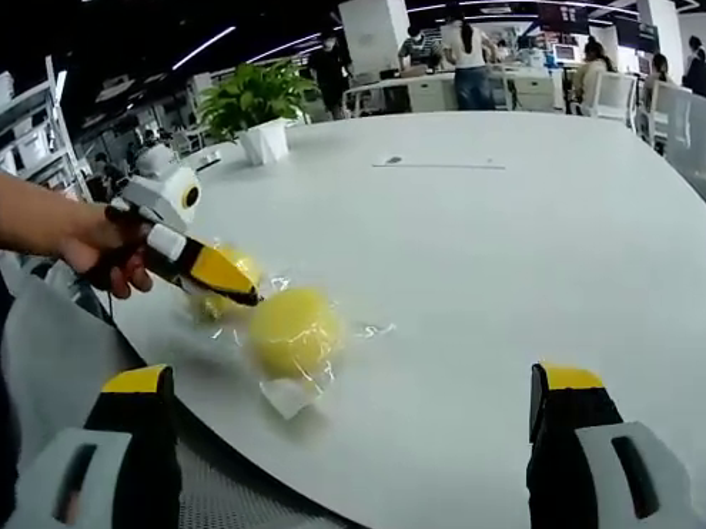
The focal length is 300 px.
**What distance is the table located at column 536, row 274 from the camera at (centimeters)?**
About 27.3 cm.

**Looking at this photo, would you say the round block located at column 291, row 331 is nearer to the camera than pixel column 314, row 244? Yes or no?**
Yes.

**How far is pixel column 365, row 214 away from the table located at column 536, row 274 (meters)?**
About 0.274 m.

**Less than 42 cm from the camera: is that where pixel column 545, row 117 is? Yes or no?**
No.

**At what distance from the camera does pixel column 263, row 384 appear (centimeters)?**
About 23.6 cm.

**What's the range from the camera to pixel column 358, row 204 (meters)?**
About 0.503 m.

